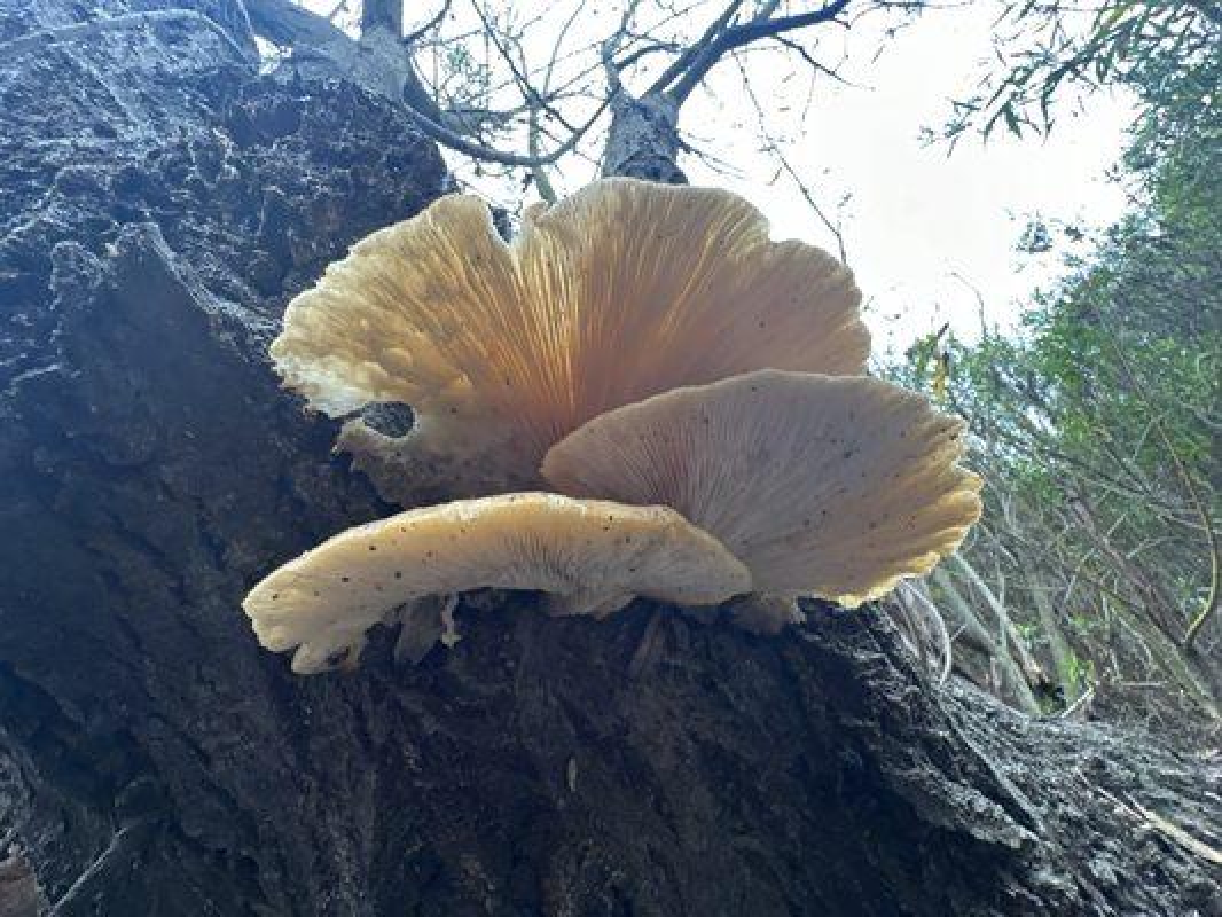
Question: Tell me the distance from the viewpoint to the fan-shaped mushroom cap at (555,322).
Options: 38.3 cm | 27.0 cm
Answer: 27.0 cm

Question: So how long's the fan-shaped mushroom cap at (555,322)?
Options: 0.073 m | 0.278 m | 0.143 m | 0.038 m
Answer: 0.143 m

